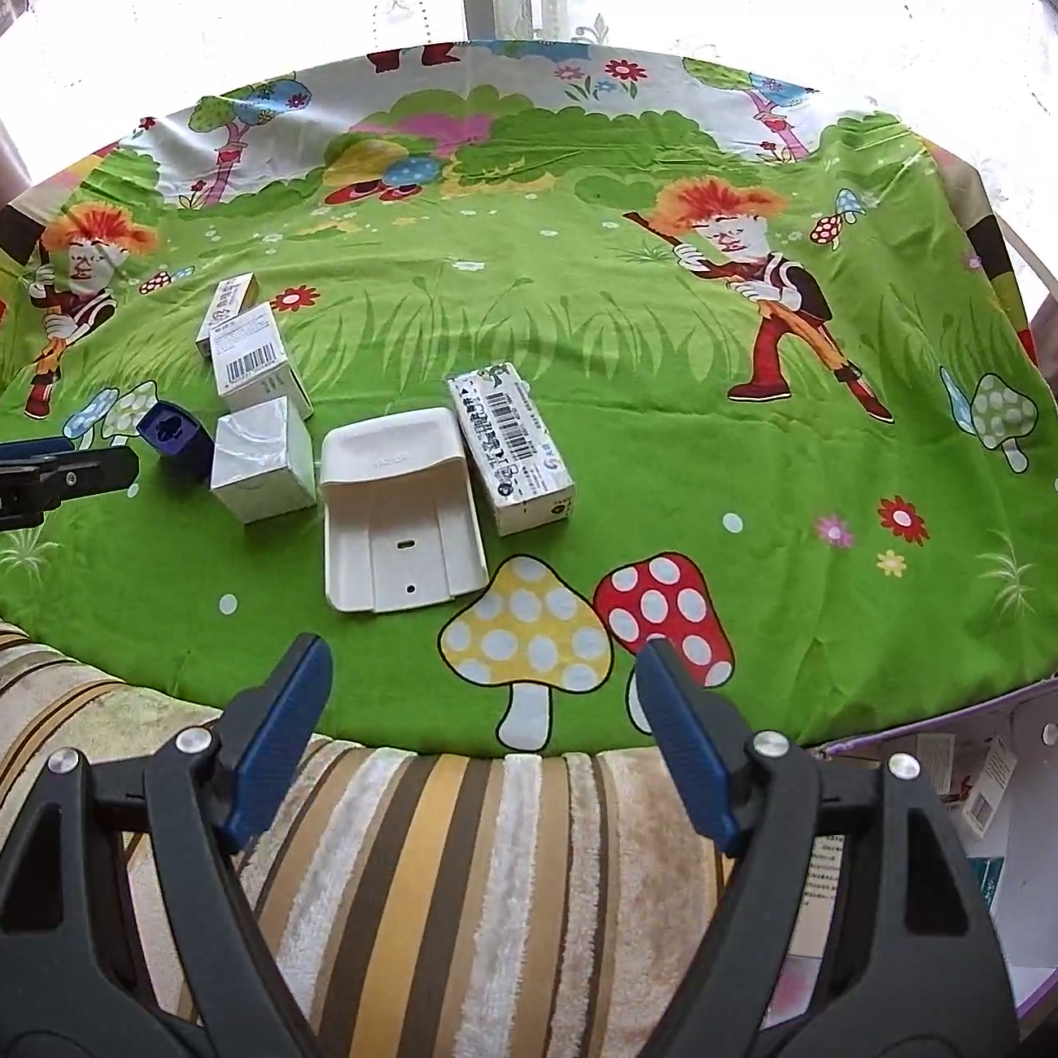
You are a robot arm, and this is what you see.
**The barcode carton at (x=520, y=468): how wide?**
About 3.3 centimeters across.

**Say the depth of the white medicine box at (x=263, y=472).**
19.5 centimeters, roughly.

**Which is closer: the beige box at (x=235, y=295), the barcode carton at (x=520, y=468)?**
That would be the barcode carton.

